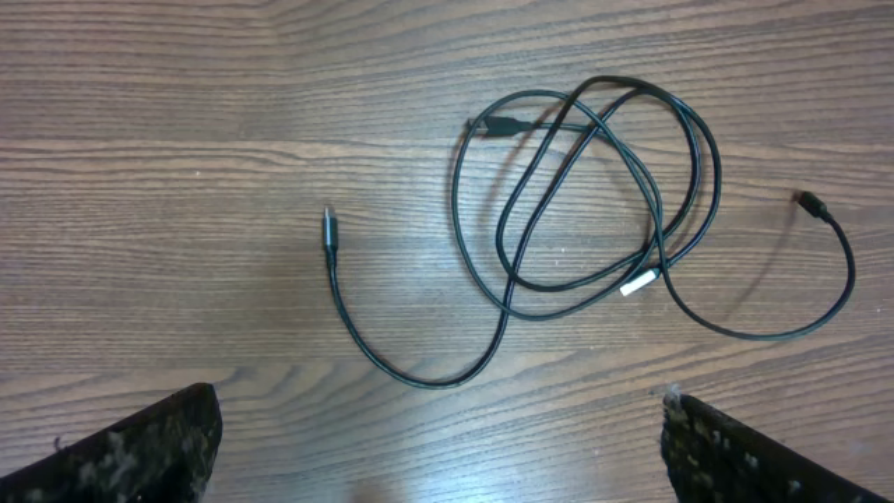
1. Does the long black plug located at column 331, row 225 lie closer than 20 centimetres to the tips of the claw? (Y/N)
N
2. Give the along-axis distance from the fingertip plane to the small black plug located at column 810, row 204. In centimetres, please. No need to be exact. Don't use digits.
twenty-eight centimetres
3. Relative to the hand, does the small black plug located at column 810, row 204 fall on the left or right?
right
4. To get my fingers lined up with the silver-white plug located at column 639, row 284, which way and how far do I move sideways in centimetres? No need to be exact. Don't use digits.
fifteen centimetres to the right
5. remaining TCP advance to the silver-white plug located at column 639, row 284 in centimetres? No need to be exact. Don't use digits.
twenty-four centimetres
